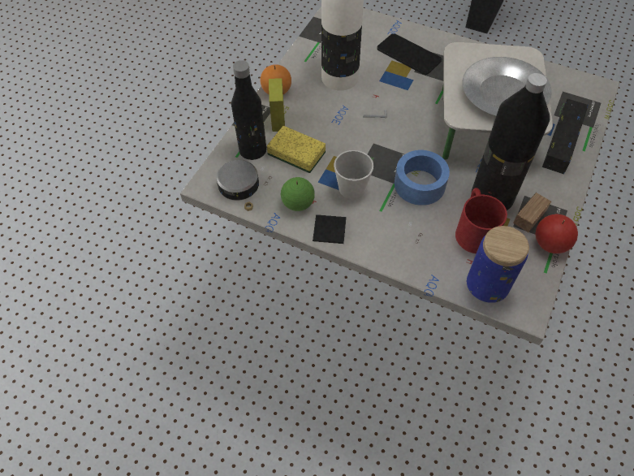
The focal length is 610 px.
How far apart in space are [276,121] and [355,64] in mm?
228

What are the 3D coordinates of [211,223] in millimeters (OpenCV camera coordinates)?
(-374, -50, 2154)

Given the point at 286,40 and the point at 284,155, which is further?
the point at 286,40

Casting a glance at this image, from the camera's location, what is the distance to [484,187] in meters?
1.183

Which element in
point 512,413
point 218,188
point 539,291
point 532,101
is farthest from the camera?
point 512,413

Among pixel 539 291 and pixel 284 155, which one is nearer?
pixel 539 291

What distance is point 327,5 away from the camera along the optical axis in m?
1.244

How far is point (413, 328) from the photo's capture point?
192.6cm

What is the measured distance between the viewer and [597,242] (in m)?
2.098

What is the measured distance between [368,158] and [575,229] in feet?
1.352

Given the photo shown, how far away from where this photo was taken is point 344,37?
129.5cm

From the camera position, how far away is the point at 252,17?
2781 mm

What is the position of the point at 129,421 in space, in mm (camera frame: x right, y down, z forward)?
(-546, 536, 1771)

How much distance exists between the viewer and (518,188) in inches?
46.16

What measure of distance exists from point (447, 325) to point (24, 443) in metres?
1.304

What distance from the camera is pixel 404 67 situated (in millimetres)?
1461

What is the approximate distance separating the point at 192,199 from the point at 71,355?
0.921 metres
